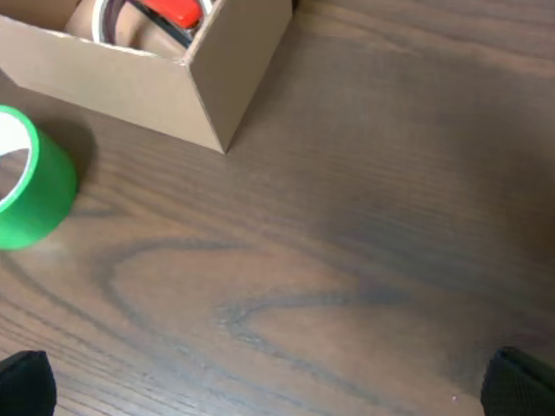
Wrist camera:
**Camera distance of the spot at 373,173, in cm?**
It's about 31.1 cm away.

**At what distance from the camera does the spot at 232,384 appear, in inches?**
I'd say 10.6 in.

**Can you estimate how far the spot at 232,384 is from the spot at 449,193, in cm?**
Roughly 18.5 cm in a straight line.

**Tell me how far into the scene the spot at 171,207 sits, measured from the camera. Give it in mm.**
Roughly 315 mm from the viewpoint.

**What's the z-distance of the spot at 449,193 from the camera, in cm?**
Somewhere near 30.2 cm.

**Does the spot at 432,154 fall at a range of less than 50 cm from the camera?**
Yep.

